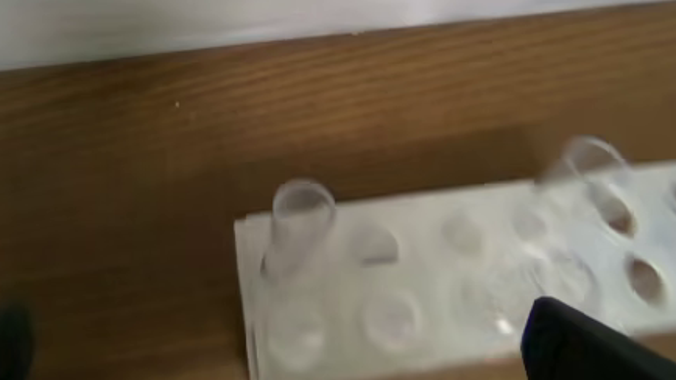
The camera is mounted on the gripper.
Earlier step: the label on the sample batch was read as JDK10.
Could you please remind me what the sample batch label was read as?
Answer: JDK10
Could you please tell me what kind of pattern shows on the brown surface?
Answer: Wood grain
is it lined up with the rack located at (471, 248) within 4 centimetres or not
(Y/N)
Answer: N
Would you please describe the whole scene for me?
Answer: A pale rack with rows of round holes lies on a brown wooden surface, with clear tube-like containers standing in some of the holes. Dark shapes show at the lower edges, and a whitish strip runs along the top. The picture is rather blurry.
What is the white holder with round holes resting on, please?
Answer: A brown wooden surface
